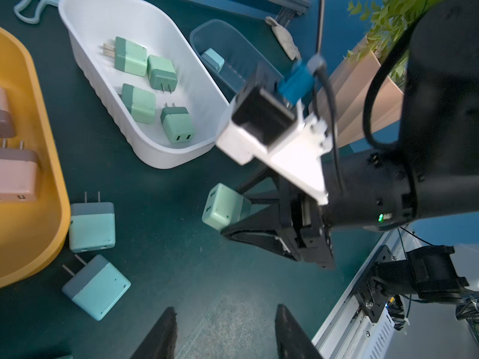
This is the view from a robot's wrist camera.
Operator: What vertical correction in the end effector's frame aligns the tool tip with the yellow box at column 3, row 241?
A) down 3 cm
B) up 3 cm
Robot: A) down 3 cm
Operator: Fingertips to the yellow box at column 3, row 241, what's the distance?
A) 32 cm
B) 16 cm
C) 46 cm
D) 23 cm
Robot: D) 23 cm
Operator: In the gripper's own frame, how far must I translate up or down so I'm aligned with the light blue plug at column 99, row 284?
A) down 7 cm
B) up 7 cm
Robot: A) down 7 cm
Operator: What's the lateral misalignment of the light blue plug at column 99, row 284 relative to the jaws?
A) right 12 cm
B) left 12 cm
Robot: B) left 12 cm
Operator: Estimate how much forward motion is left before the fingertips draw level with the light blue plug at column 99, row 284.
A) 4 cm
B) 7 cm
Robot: B) 7 cm
